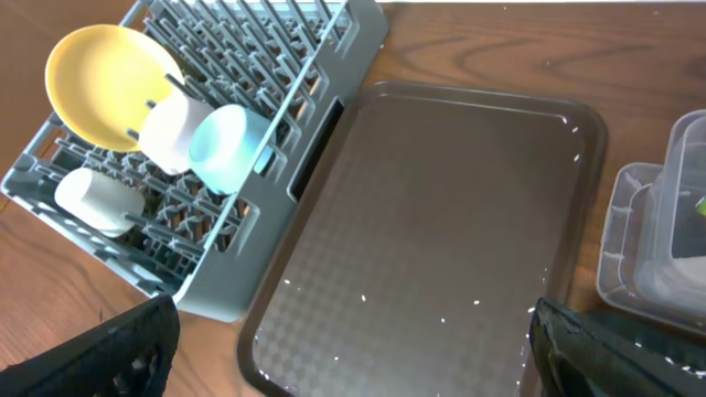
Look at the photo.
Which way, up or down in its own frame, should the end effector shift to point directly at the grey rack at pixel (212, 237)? down
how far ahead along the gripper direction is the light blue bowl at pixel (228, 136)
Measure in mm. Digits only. 336
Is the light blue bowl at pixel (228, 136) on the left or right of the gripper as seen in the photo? left
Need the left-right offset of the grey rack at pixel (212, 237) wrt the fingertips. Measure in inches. 5.7 left
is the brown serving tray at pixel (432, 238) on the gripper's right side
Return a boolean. True
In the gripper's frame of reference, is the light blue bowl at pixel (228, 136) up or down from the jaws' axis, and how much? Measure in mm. 38 down
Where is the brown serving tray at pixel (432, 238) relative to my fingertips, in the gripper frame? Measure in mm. 88 right, then 130 down, then 260 forward
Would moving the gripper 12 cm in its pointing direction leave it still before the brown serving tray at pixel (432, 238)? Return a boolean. True
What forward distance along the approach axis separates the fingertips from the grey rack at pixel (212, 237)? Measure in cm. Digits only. 24.8
